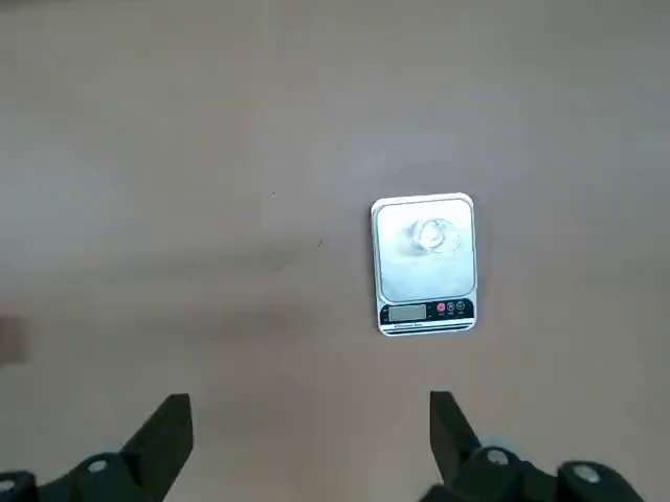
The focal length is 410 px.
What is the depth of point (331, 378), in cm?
62.5
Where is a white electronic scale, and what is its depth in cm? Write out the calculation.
Pixel: (423, 267)
Endpoints: (421, 196), (429, 334)
Size in pixels = sqrt((429 - 421)**2 + (334 - 196)**2) = 138 px
True size ~ 20.5 cm
Distance = focal length * true size / size in pixels = 410 * 20.5 / 138 = 60.9 cm
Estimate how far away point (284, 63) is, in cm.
57.1
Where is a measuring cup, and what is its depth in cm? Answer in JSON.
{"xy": [432, 234], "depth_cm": 56.8}
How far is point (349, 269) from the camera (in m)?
0.608
